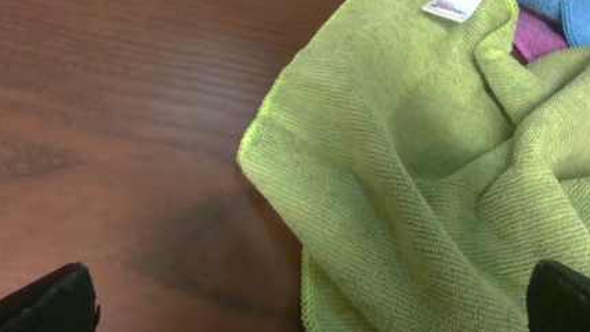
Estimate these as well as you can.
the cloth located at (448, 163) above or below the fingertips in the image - Above
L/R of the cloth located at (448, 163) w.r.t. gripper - Right
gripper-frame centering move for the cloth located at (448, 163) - Right: 6.8 cm; down: 3.0 cm
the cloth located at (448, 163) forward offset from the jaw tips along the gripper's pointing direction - 11.6 cm
